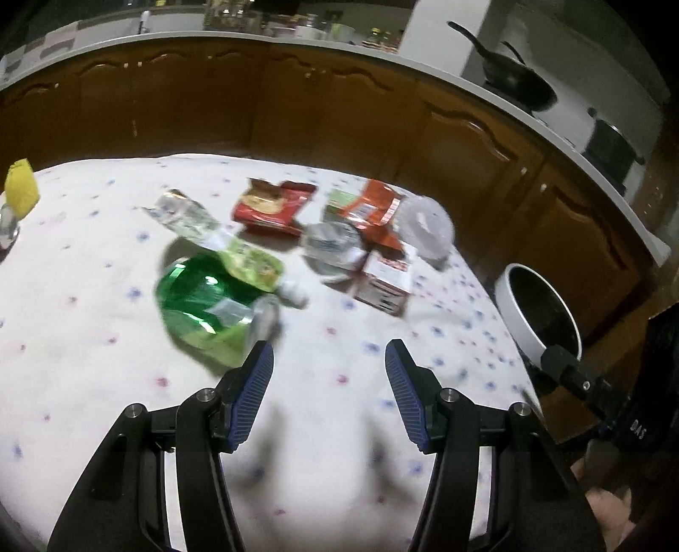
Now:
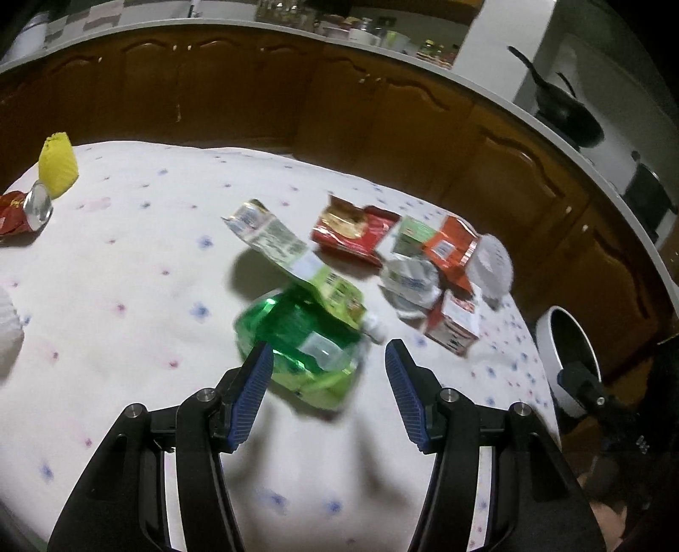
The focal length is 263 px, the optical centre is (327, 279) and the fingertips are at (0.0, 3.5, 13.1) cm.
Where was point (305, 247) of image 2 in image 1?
[218, 224]
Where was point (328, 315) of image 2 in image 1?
[237, 281]
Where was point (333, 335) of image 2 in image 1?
[246, 300]
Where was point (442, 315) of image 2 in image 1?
[365, 274]
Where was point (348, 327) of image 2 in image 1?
[260, 291]
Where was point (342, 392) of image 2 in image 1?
[240, 345]
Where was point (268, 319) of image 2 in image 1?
[177, 285]
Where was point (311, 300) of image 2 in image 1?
[222, 270]
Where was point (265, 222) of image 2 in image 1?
[182, 207]
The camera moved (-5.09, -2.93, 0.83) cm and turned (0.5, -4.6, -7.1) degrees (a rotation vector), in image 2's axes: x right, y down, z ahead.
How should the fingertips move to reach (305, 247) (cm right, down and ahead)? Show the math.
Match in image 1: (218, 224)
Lens distortion: too large to triangulate
Depth ≈ 20.2 cm
Right of the camera = (x - centre x) * depth / focal length = (305 - 327) * 20.2 / 263 = -1.7 cm
Down from the camera = (y - centre y) * depth / focal length = (247 - 279) * 20.2 / 263 = -2.5 cm
From the fingertips = (right, down, depth) - fingertips = (-1.7, -2.5, 20.2) - (0.0, 3.5, 13.1) = (-1.7, -6.0, 7.1) cm
If I closed now, would that point be between the fingertips? no
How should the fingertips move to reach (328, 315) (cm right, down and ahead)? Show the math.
Match in image 1: (237, 281)
Lens distortion: small
Without the rotation = (237, 281) rotated by (-0.5, 4.6, 7.1) degrees = (260, 274)
Parallax in x = 260 - 328 = -68 px
Pixels from centre = 260 - 327 = -67 px
Depth = (focal length * move right - pixels from centre * move ahead) / parallax = (263 * (-5.09) - (-67) * 0.83) / (-68) = (-1338.67 - (-55.61)) / (-68) = -1283.06 / (-68) = 18.9 cm
Right of the camera = (x - centre x) * depth / focal length = (328 - 327) * 18.9 / 263 = 0.1 cm
Down from the camera = (y - centre y) * depth / focal length = (315 - 279) * 18.9 / 263 = 2.6 cm
From the fingertips = (right, down, depth) - fingertips = (0.1, 2.6, 18.9) - (0.0, 3.5, 13.1) = (0.1, -0.9, 5.8) cm
If I closed now, would that point be between the fingertips? no
